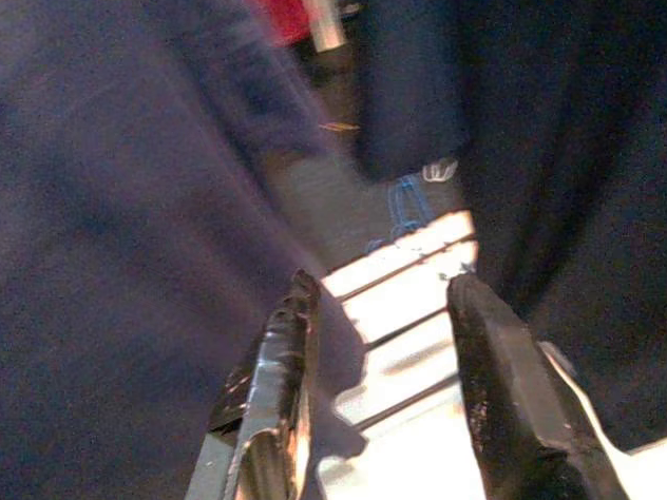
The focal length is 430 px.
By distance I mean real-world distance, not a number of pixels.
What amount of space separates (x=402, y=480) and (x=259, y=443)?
76.7cm

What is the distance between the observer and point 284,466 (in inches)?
2.54

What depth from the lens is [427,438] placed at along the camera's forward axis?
0.746 m

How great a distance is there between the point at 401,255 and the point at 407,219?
8.2cm

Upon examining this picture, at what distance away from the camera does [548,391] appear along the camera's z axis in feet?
0.219

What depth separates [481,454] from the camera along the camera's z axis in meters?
0.077

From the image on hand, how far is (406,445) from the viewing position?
29.47 inches

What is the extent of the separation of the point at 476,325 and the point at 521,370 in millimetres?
14

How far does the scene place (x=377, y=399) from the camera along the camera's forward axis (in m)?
0.786

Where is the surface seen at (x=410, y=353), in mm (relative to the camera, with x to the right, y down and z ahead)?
(145, 198, 808)

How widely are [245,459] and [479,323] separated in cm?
4.8

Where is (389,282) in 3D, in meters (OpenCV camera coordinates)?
(0.113, 0.065, 0.857)

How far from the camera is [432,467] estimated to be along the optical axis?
28.49 inches

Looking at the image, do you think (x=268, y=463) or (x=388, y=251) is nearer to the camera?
(x=268, y=463)

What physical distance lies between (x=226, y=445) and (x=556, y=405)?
5.1 cm

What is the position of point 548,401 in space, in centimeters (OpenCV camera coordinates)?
(3.3, 2.4, 6.5)

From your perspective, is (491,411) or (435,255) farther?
(435,255)

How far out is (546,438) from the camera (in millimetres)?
61

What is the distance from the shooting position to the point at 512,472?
0.219ft
